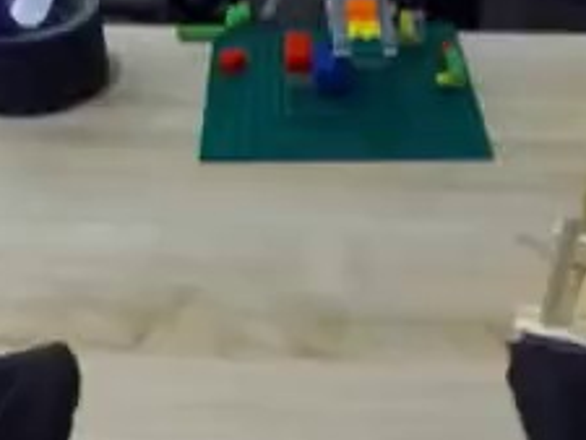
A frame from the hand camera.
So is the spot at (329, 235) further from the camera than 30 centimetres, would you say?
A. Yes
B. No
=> A. Yes
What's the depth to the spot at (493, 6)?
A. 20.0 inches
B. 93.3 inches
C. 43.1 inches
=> B. 93.3 inches
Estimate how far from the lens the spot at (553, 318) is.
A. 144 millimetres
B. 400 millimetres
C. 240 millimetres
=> B. 400 millimetres
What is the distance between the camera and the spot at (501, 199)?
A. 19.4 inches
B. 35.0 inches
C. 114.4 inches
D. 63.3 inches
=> A. 19.4 inches
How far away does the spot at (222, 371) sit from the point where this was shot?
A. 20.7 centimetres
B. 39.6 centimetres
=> B. 39.6 centimetres
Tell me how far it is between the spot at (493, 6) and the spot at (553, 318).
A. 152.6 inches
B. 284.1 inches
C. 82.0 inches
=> C. 82.0 inches
